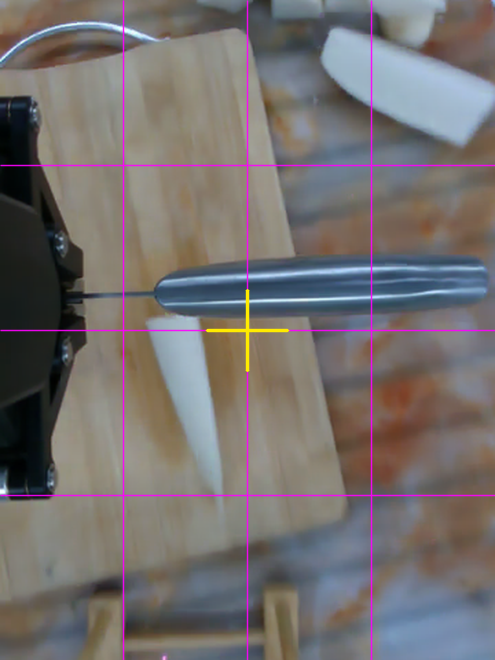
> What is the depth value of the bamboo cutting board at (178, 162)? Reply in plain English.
The bamboo cutting board at (178, 162) lies at roughly 16.1 inches from the camera.
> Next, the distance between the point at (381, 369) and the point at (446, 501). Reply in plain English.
The direct distance between the point at (381, 369) and the point at (446, 501) works out to 3.9 inches.
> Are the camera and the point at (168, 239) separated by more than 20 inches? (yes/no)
No.
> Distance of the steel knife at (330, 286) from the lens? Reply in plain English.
The depth of the steel knife at (330, 286) is 6.3 inches.
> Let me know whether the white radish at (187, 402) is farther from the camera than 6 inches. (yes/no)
Yes.
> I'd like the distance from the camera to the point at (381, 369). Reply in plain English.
The point at (381, 369) appears at a camera distance of 17.1 inches.
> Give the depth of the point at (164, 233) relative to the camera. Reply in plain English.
The distance between the lens and the point at (164, 233) is 16.1 inches.
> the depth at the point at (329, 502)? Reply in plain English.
In this image, the depth of the point at (329, 502) is roughly 16.3 inches.
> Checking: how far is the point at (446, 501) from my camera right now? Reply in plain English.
The camera is separated from the point at (446, 501) by 17.1 inches.
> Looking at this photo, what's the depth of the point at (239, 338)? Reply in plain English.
The depth of the point at (239, 338) is 16.2 inches.
